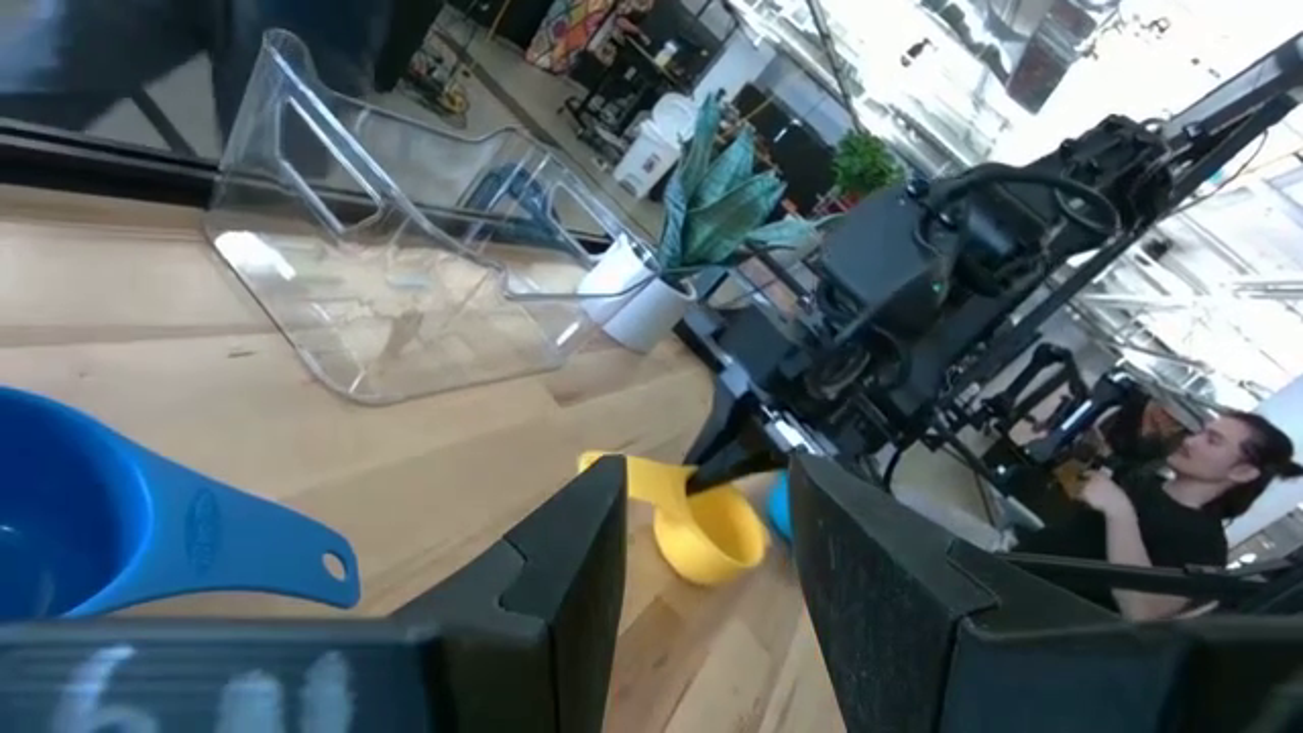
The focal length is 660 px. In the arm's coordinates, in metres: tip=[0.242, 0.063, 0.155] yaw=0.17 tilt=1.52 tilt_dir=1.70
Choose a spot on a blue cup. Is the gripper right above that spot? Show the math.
Blue cup: at (129, 532)
Going straight down, the gripper lands: below the picture
Offset right in the picture ≈ -0.086 m
Offset up in the picture ≈ 0.048 m
Picture right, in the arm's axes = (cos(yaw), sin(yaw)) = (cos(0.17), sin(0.17)) = (0.986, 0.169)
Picture up, in the arm's axes = (-sin(yaw), cos(yaw)) = (-0.169, 0.986)
Move = offset right × picture right + offset up × picture up = -0.086 × (0.986, 0.169) + 0.048 × (-0.169, 0.986) = (-0.093, 0.033) m
Target = tip + move = (0.242, 0.063) + (-0.093, 0.033) = (0.149, 0.096) m
Length of the move = √((-0.093)² + 0.033²) = 0.099 m
Lined up (within 0.02 m)? 0.099 ≥ 0.02, so no
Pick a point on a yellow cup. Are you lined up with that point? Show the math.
Yellow cup: at (713, 538)
Going straight down, the gripper lands: below the picture
Offset right in the picture ≈ 0.157 m
Offset up in the picture ≈ 0.261 m
Picture right, in the arm's axes = (cos(yaw), sin(yaw)) = (cos(0.17), sin(0.17)) = (0.986, 0.169)
Picture up, in the arm's axes = (-sin(yaw), cos(yaw)) = (-0.169, 0.986)
Move = offset right × picture right + offset up × picture up = 0.157 × (0.986, 0.169) + 0.261 × (-0.169, 0.986) = (0.111, 0.284) m
Target = tip + move = (0.242, 0.063) + (0.111, 0.284) = (0.353, 0.347) m
Length of the move = √(0.111² + 0.284²) = 0.305 m
Lined up (within 0.02 m)? 0.305 ≥ 0.02, so no
